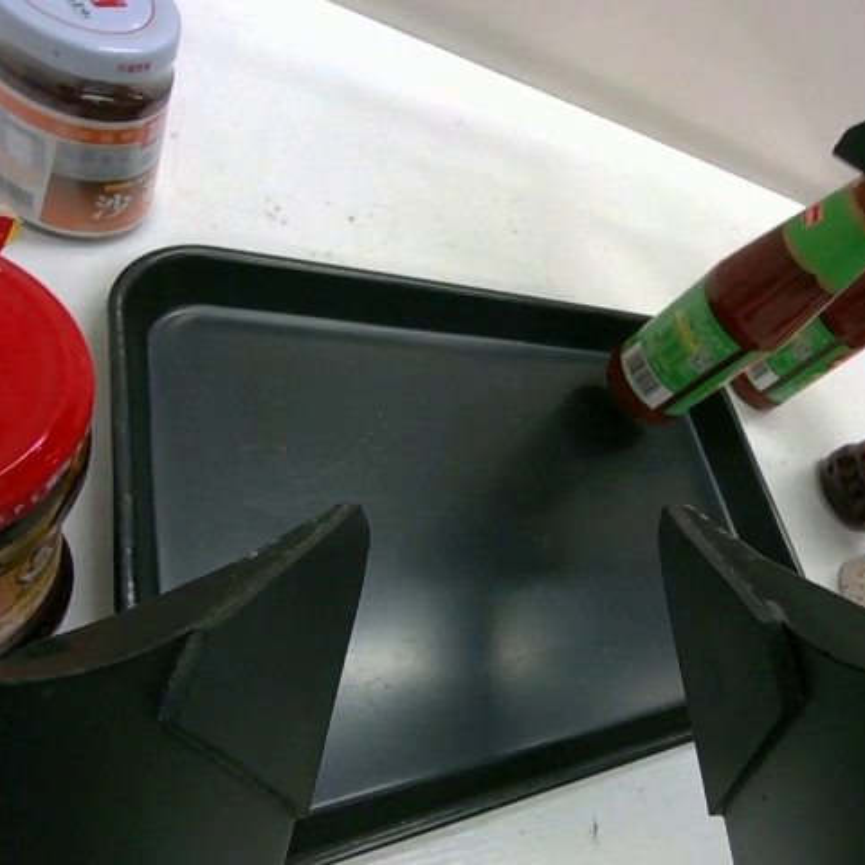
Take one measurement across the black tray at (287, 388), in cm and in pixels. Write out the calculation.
Physical size ≈ 23.9 cm
Opposite edges: (349, 270), (528, 794)
Apparent size = √((528 - 349)² + (794 - 270)²) = 554 px
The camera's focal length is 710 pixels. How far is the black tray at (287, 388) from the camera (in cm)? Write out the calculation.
Depth = focal length × physical size / apparent size = 710 × 23.9 / 554 = 30.6 cm
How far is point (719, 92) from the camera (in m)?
0.635
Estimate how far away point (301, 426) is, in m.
0.306
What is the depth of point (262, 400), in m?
0.301
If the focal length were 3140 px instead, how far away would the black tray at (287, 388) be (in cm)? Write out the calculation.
Depth = focal length × physical size / apparent size = 3140 × 23.9 / 554 = 135.5 cm
